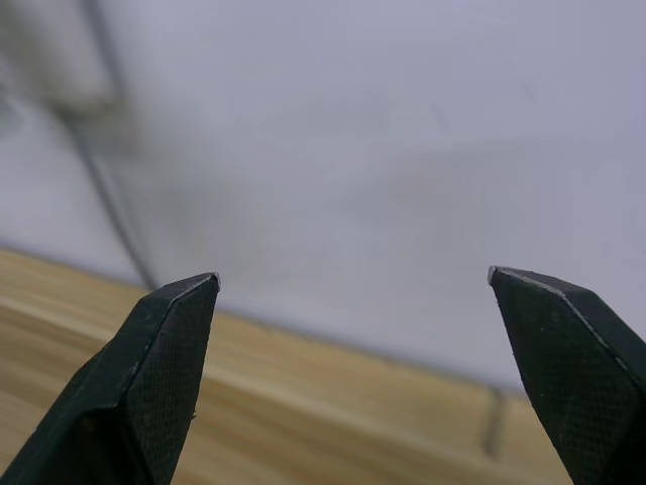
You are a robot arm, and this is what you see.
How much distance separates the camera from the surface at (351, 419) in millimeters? 239 millimetres
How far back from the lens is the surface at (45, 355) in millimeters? 285 millimetres
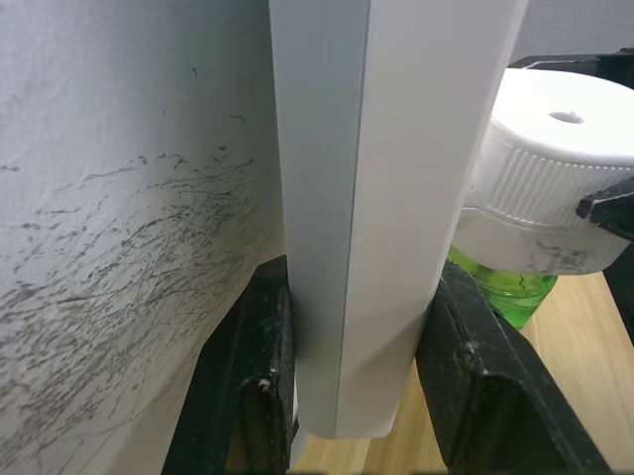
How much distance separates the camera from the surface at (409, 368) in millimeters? 84 millimetres
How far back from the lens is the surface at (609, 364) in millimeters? 350 millimetres
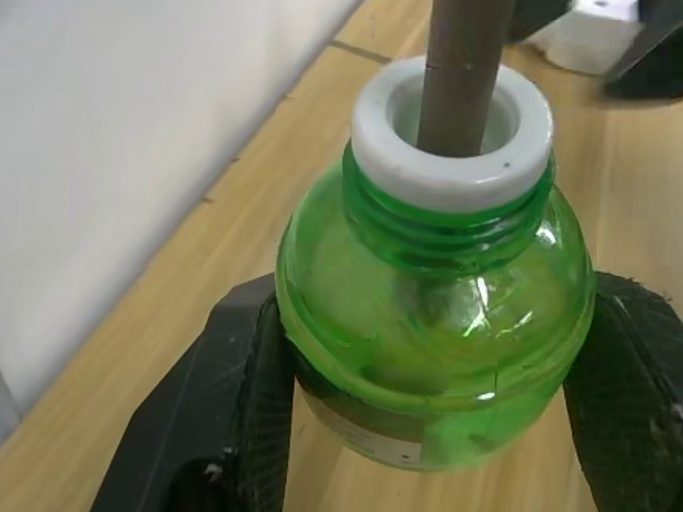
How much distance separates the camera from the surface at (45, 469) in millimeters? 214 millimetres
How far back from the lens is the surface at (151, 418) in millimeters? 65 millimetres
